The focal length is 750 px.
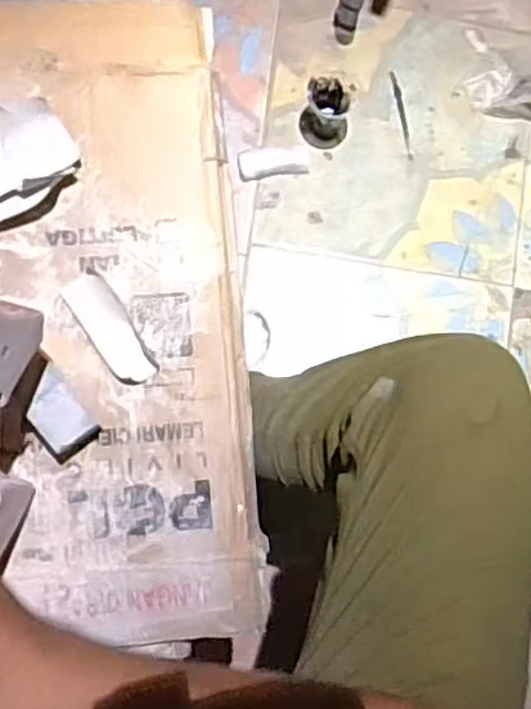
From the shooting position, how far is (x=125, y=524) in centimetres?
62.2

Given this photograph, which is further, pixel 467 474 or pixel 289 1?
pixel 289 1

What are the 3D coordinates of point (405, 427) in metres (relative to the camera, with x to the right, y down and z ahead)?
(0.094, 0.050, 0.492)

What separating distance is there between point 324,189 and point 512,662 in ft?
2.580

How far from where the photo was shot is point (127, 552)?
2.027 feet

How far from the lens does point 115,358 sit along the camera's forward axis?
0.638 metres

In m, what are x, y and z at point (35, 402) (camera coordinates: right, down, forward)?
(-0.177, 0.040, 0.603)

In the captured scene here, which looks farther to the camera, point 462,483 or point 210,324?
point 210,324

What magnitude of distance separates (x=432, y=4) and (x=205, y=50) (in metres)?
0.649

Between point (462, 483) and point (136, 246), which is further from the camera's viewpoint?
point (136, 246)

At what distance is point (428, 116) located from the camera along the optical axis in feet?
3.770

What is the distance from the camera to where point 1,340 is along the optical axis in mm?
499

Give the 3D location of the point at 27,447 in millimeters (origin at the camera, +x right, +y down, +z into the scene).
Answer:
(-193, 79, 632)

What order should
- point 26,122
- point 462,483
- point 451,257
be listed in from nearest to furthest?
point 462,483
point 26,122
point 451,257

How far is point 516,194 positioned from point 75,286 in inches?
29.36

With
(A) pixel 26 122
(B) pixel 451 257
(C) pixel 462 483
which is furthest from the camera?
(B) pixel 451 257

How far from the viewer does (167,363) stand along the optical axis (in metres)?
0.640

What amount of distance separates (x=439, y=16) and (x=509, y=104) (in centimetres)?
17.8

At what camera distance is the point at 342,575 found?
0.507 meters

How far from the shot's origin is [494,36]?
1187 mm

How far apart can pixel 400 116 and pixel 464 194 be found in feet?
0.491

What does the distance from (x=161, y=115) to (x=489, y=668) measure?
0.503 metres

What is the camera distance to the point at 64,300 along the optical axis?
643mm
